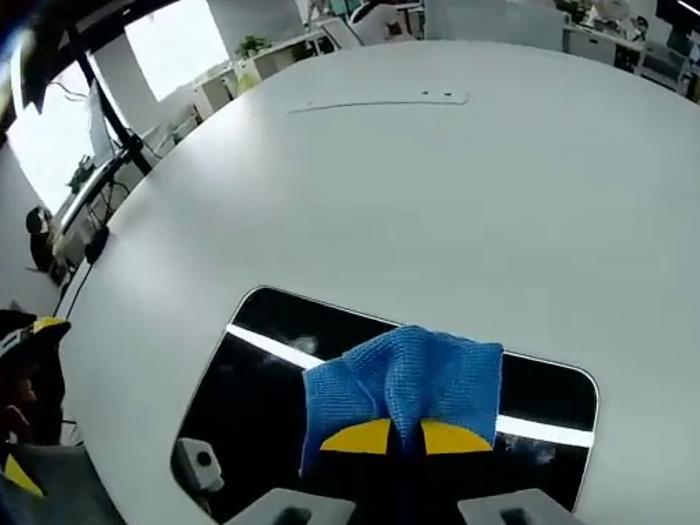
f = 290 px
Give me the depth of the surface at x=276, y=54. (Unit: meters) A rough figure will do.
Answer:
Depth: 3.19 meters.
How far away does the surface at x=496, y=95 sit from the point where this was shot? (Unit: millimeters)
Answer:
Maybe 333 millimeters.
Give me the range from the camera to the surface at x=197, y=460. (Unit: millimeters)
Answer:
Its depth is about 137 millimeters.
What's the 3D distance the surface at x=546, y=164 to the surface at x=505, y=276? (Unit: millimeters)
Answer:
About 145 millimeters, straight-line.
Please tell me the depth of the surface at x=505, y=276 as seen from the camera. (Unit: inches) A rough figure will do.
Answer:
6 inches or so.
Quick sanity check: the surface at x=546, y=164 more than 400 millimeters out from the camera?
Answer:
No.
